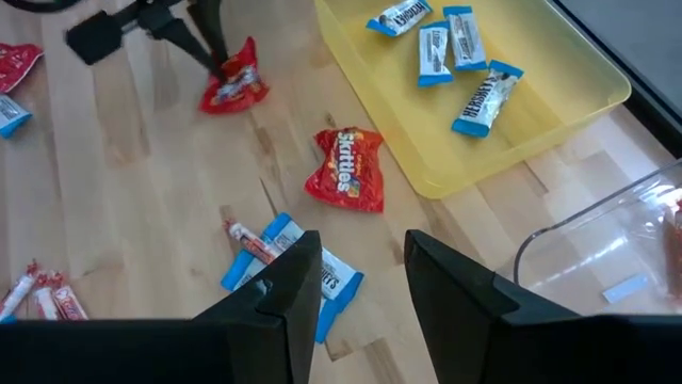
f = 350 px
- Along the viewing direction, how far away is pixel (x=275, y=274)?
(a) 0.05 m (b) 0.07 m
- b
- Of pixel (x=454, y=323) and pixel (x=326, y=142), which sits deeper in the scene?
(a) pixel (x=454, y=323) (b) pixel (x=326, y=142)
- b
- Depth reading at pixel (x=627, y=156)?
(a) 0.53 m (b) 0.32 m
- b
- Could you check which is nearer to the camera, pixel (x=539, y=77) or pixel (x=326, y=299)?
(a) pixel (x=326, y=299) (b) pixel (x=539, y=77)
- a
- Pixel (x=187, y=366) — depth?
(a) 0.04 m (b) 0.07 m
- a
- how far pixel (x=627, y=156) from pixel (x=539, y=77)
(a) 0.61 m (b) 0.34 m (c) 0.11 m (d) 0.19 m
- c
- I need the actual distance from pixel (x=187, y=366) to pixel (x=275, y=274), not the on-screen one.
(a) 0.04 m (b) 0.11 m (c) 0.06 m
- a
